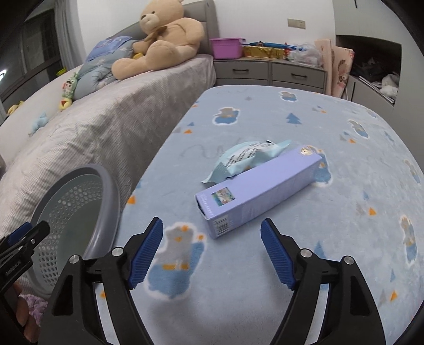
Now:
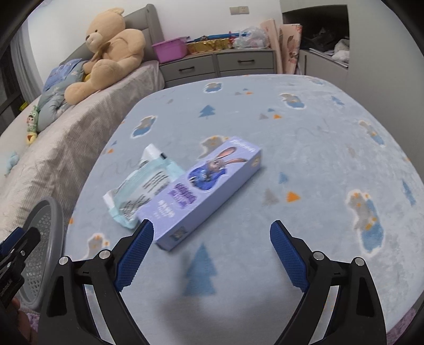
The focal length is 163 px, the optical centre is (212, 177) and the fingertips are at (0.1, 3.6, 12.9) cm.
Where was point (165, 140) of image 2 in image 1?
[260, 136]
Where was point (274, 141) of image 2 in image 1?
[355, 162]
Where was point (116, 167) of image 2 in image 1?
[203, 150]
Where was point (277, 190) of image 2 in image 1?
[363, 204]
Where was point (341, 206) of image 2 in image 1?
[397, 225]
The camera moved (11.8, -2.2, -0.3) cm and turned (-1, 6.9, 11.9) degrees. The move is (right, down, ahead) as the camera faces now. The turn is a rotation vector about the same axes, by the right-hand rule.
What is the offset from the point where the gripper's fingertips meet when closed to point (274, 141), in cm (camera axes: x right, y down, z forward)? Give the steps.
Same point in image 1: (355, 162)
Lens distortion: too large to triangulate
Depth ≈ 23.0 cm
Right of the camera ≈ 9.5 cm
Down from the camera ≈ -5.5 cm
Offset = (right, down, depth) - fingertips = (9.5, -5.5, 23.0) - (0.1, 3.6, 12.9) = (9.4, -9.1, 10.1) cm
Would the fingertips close on that exact spot? no
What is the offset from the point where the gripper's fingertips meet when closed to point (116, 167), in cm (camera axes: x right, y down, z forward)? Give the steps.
Same point in image 1: (203, 150)
Lens distortion: too large to triangulate
Depth ≈ 25.7 cm
Right of the camera ≈ -17.2 cm
Down from the camera ≈ -1.8 cm
Offset = (right, down, depth) - fingertips = (-17.2, -1.8, 25.7) - (0.1, 3.6, 12.9) = (-17.3, -5.4, 12.8) cm
Would the fingertips close on that exact spot? no
